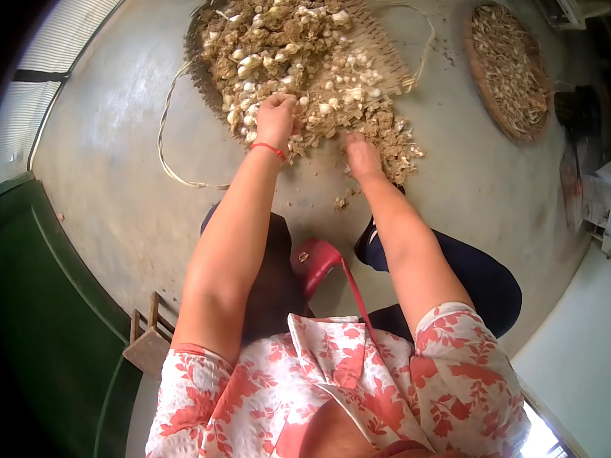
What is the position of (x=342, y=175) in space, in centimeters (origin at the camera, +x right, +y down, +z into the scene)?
(9.2, -13.5, 57.9)

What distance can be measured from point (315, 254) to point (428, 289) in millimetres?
256

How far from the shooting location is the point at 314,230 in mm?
624

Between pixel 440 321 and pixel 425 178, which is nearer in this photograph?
pixel 440 321

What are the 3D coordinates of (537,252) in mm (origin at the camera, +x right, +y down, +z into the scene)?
(1196, 134, 772)

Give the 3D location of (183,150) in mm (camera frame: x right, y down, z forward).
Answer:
(-308, -188, 501)

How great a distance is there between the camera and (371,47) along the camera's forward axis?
41.2cm

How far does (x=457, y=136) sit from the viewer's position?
1.858 ft

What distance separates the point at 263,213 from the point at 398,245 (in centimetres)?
18.6

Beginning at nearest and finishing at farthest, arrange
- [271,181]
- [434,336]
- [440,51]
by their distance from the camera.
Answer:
[434,336]
[271,181]
[440,51]

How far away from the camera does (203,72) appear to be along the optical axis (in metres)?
0.389

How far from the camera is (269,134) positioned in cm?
30.7

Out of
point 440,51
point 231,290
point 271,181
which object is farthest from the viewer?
point 440,51

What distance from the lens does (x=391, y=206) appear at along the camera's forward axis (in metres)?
0.350

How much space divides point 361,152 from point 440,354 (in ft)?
1.334

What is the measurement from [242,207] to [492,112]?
0.735 m

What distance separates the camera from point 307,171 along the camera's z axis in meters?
0.564

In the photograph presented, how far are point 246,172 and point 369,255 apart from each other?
38.3 cm

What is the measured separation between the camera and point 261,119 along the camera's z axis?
32.2 centimetres

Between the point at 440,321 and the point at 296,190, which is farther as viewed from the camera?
the point at 296,190

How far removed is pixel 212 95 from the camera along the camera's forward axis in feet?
1.319

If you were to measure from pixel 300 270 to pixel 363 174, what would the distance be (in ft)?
0.769

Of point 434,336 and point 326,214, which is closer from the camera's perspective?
point 434,336
